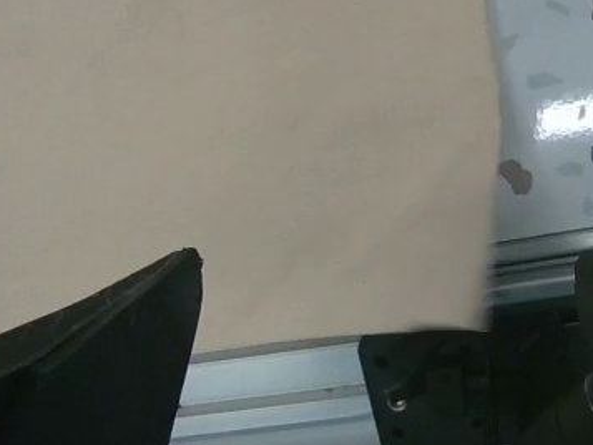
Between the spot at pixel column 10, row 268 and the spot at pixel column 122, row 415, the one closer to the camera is the spot at pixel column 122, row 415.
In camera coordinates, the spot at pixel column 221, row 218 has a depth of 312 mm.
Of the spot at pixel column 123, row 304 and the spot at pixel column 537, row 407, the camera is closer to the spot at pixel column 123, row 304.
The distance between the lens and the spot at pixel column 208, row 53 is 287 mm.
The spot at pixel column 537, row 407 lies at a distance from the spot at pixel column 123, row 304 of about 192 mm.
